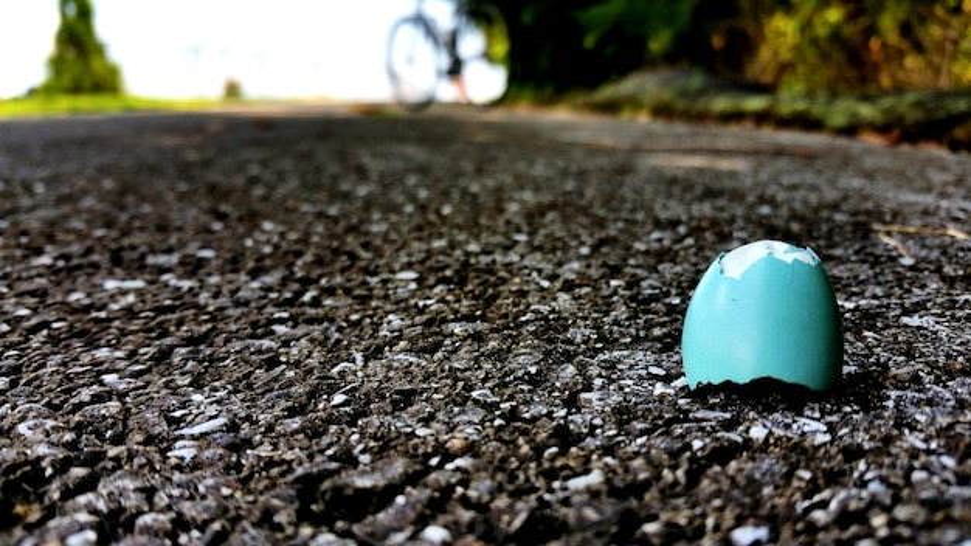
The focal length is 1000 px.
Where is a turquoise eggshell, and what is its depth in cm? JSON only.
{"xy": [763, 323], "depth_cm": 13.2}
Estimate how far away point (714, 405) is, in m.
0.136
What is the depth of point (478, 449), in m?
0.127
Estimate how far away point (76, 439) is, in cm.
13.1
